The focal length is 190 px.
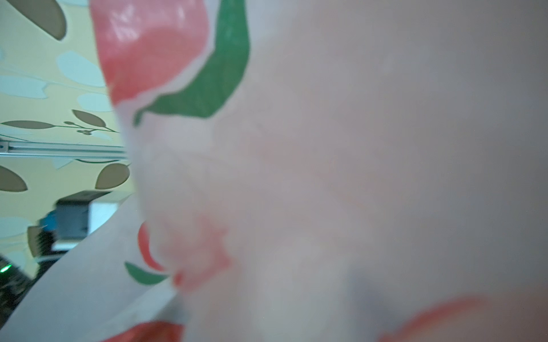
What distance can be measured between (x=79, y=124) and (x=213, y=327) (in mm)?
664

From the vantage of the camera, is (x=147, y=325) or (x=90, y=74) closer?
(x=147, y=325)

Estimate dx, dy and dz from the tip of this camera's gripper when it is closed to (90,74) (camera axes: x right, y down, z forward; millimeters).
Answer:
(-347, -210, 259)

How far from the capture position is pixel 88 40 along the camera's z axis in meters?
0.293

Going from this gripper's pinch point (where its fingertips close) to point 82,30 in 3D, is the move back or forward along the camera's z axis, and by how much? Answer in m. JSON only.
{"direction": "forward", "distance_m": 0.184}

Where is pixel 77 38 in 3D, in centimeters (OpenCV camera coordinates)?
(-30.4, -18.0, 28.9)

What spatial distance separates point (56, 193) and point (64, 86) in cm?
36.2

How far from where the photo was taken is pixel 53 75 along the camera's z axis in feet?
1.144

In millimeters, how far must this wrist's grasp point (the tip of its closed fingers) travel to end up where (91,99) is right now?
551

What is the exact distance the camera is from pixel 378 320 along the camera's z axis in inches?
2.46

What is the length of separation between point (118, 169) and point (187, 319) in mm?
804

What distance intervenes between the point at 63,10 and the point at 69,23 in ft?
0.061

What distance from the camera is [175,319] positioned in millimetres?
63

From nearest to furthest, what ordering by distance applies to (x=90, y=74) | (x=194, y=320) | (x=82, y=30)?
(x=194, y=320)
(x=82, y=30)
(x=90, y=74)

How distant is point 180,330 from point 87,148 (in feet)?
2.608

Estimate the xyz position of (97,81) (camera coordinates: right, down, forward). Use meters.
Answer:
(-0.352, -0.154, 0.371)

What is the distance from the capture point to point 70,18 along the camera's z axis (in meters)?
0.263

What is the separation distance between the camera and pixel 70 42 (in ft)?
0.959

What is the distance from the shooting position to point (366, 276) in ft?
0.261

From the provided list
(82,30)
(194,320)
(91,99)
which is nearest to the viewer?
(194,320)

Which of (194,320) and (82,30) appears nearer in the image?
(194,320)

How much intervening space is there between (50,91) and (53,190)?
0.333 metres

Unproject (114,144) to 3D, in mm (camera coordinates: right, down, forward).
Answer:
(-541, -67, 630)

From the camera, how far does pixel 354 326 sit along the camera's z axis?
79mm

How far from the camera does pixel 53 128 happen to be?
493 millimetres
